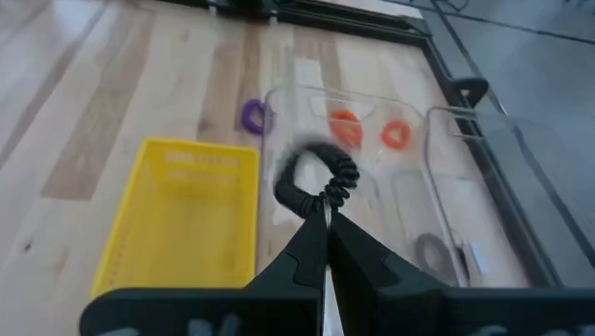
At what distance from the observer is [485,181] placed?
1.440 feet

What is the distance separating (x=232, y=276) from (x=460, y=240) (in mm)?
269

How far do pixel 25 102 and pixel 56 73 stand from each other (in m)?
0.057

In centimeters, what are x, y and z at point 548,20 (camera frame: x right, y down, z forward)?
(277.6, -162.7, 342.1)

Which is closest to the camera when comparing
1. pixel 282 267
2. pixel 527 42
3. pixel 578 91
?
pixel 282 267

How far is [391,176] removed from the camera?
41.0 cm

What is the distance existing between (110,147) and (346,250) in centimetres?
35.2

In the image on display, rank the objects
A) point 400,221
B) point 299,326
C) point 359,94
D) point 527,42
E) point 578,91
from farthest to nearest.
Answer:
point 527,42
point 578,91
point 359,94
point 400,221
point 299,326

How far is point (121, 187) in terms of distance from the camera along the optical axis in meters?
0.321

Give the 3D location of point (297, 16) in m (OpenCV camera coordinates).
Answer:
(0.000, -0.282, 0.582)

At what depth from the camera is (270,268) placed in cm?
6.7

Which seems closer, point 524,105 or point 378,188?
point 378,188

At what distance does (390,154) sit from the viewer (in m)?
0.433

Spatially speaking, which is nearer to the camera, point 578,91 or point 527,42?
point 578,91

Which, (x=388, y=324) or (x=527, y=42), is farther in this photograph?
(x=527, y=42)

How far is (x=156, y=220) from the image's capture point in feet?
0.999

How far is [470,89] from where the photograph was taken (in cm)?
55.2

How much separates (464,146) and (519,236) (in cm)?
15.6

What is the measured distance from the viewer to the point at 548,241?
38.2 cm

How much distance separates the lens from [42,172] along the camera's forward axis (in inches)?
12.32

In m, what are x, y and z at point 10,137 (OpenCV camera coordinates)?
(-0.306, -0.032, 0.328)

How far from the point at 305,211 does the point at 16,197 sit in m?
0.318

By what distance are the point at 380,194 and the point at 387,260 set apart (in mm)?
329
